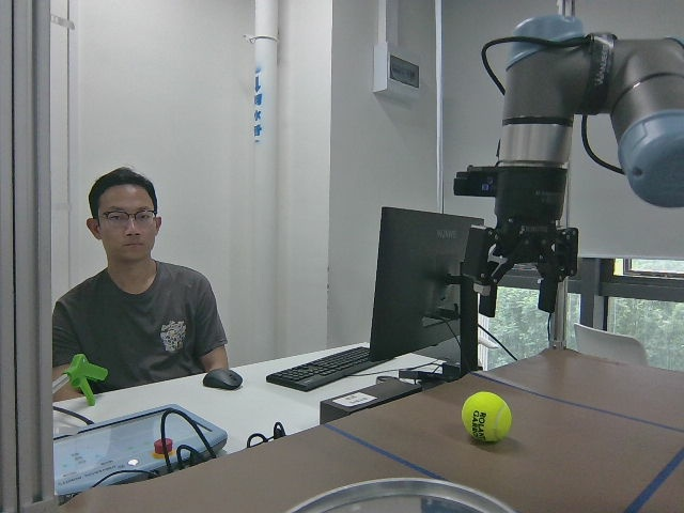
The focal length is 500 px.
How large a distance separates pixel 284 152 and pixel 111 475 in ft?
6.525

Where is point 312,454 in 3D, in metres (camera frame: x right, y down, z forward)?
(-0.039, 0.259, 0.654)

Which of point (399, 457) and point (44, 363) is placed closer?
point (44, 363)

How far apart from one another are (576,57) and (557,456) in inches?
19.55

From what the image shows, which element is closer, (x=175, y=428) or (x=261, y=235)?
(x=175, y=428)

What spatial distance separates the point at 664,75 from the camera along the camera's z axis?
18.73 inches

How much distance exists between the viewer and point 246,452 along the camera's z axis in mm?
659

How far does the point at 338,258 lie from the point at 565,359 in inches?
53.96

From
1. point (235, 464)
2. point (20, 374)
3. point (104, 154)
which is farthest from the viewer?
point (104, 154)

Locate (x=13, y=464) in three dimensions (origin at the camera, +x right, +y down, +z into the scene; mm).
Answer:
(-312, 195, 467)

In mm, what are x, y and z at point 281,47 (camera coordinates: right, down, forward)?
(-307, -1072, 2517)

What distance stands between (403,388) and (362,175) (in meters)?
1.609

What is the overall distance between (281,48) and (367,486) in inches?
94.03

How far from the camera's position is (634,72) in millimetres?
492

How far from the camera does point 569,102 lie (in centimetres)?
51.7

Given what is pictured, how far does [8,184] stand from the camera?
460mm

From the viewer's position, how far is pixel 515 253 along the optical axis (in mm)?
551

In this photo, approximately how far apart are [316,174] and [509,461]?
1.898 meters

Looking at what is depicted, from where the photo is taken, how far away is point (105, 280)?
4.654ft

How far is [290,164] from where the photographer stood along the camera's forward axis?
250.1cm

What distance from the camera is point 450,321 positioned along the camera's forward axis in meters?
1.248

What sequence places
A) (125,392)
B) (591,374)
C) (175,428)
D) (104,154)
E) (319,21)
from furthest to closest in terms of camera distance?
(319,21) > (104,154) > (125,392) > (591,374) > (175,428)

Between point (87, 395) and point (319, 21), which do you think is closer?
point (87, 395)
